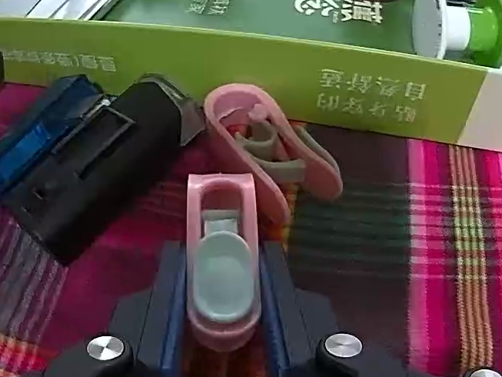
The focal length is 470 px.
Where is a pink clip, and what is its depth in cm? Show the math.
Position in the image: (221, 212)
Edges: (187, 263), (258, 263)
Apparent size = 258 − 187 = 71 px
Actual size ≈ 1.7 cm
Depth = focal length × actual size ÷ apparent size = 470 × 1.7 ÷ 71 = 11.3 cm
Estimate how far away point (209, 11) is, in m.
0.208
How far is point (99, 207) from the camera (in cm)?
13.2
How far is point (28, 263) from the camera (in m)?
0.135
